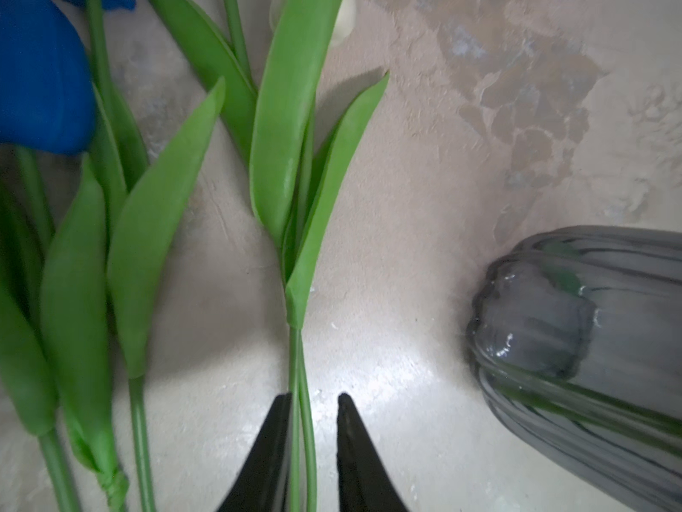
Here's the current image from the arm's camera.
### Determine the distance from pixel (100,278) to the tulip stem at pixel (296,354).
3.1 inches

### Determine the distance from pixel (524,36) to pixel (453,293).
5.3 inches

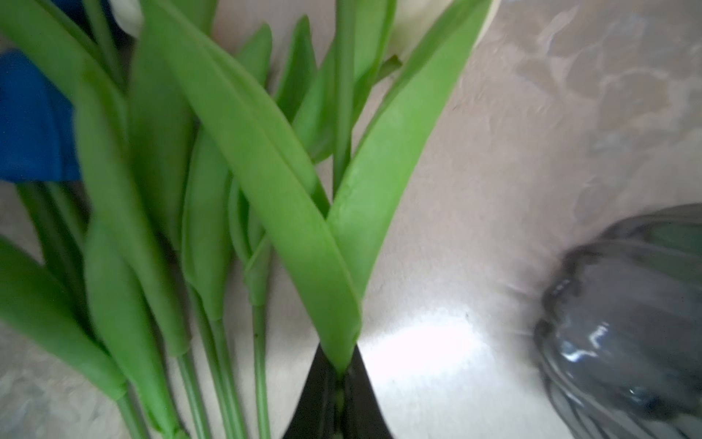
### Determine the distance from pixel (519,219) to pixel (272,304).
4.6 inches

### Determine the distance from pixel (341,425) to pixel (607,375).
3.5 inches

